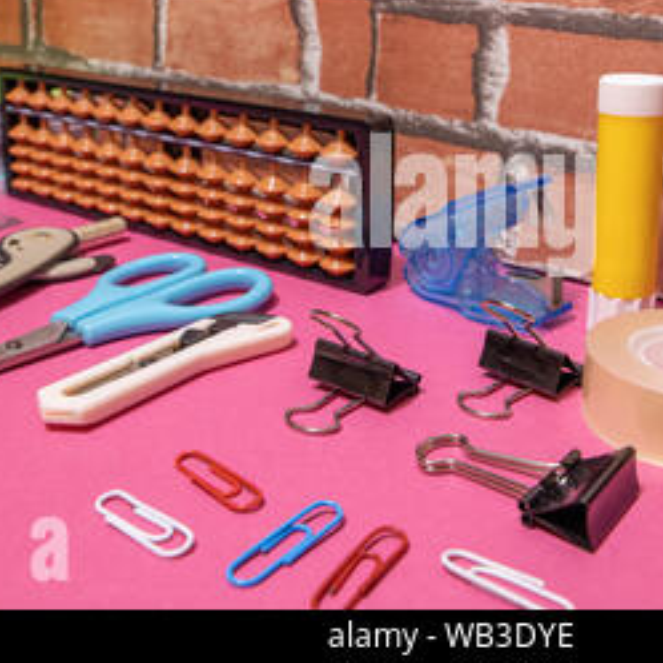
Length of the black binder clip at (557,491)? A rough figure will do. Answer: 5 cm.
distance the black binder clip at (557,491) and the white paper clip at (501,573)
A rough figure will do. Answer: 3 cm.
